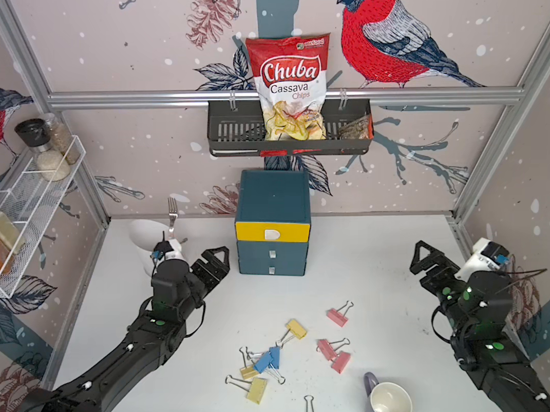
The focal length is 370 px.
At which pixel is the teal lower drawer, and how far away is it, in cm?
(257, 257), 98.5 cm
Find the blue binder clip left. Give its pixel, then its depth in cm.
(266, 358), 90.5 cm
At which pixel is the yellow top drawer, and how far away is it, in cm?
(243, 231), 93.2 cm
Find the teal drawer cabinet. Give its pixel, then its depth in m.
(273, 226), 0.940 m
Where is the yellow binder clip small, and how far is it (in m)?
(248, 370), 0.895 m
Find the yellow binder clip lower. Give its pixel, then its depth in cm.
(257, 389), 85.9 cm
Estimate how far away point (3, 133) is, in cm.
82.8
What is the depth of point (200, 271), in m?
0.755
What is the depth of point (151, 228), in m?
1.042
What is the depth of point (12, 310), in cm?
84.8
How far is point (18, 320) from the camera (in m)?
0.869
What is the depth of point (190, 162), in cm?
113.5
